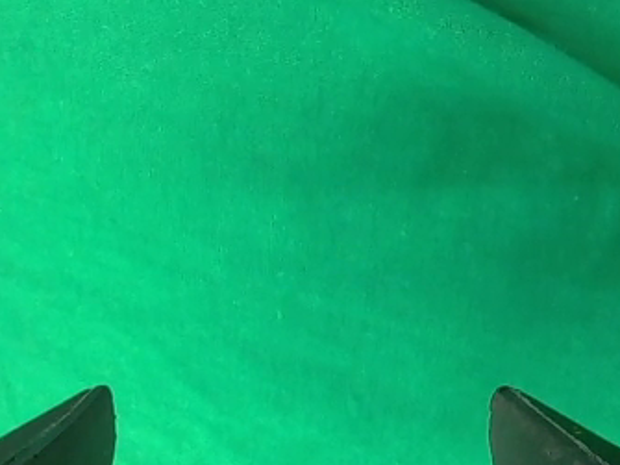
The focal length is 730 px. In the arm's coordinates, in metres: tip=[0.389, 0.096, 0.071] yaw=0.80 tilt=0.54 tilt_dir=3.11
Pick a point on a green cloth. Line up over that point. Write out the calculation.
Green cloth: pixel (302, 154)
Going straight down, the gripper lands at: (384, 288)
Offset right in the image ≈ -0.024 m
Offset up in the image ≈ 0.034 m
Image right, in the arm's axes = (cos(yaw), sin(yaw)) = (cos(0.80), sin(0.80)) = (0.697, 0.717)
Image up, in the arm's axes = (-sin(yaw), cos(yaw)) = (-0.717, 0.697)
Move = offset right * image right + offset up * image up = -0.024 * (0.697, 0.717) + 0.034 * (-0.717, 0.697) = (-0.041, 0.006) m
Target = tip + move = (0.389, 0.096) + (-0.041, 0.006) = (0.348, 0.102) m
Length of the move = sqrt((-0.041)^2 + 0.006^2) = 0.041 m
Lined up to begin with (within 0.02 m)? 0.041 >= 0.02, so no
